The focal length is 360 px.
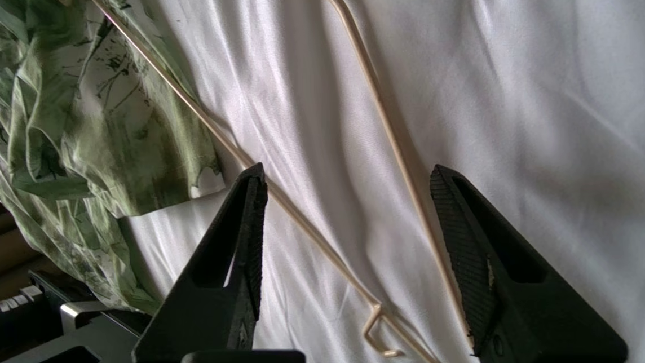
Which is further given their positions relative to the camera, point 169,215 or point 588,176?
point 169,215

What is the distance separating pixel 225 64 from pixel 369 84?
0.085m

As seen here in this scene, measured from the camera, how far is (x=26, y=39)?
271 mm

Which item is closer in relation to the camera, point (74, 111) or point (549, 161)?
point (549, 161)

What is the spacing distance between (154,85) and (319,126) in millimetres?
130

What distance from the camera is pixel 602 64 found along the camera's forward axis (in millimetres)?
105

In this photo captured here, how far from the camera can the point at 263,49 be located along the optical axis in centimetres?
16.8

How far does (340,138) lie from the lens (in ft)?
0.536

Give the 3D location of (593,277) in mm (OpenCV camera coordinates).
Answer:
(98, 35, 128)

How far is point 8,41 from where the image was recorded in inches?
11.28

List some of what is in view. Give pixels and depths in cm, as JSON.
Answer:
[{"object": "shirt sleeve", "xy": [89, 114], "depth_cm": 24.6}]

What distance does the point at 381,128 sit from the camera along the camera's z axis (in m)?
0.151

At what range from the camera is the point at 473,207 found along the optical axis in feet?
0.316

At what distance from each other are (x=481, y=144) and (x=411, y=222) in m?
0.046

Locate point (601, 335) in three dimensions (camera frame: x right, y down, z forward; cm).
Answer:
(4.8, 2.6, 6.1)

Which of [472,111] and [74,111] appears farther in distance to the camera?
[74,111]

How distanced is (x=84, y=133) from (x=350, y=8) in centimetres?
21.1

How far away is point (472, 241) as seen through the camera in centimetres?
8.6
